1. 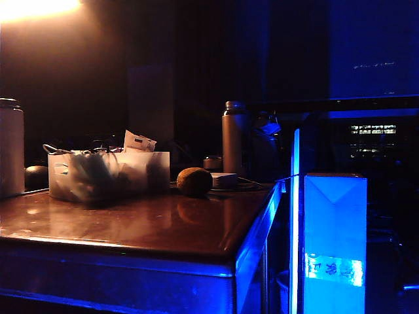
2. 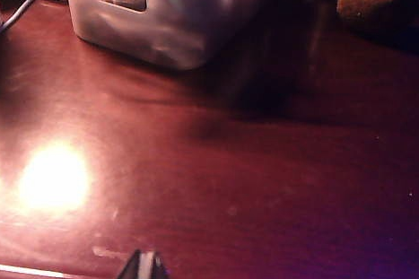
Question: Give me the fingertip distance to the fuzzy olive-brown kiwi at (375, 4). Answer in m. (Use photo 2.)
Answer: 0.356 metres.

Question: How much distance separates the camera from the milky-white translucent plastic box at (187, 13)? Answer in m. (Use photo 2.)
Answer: 0.324 metres.

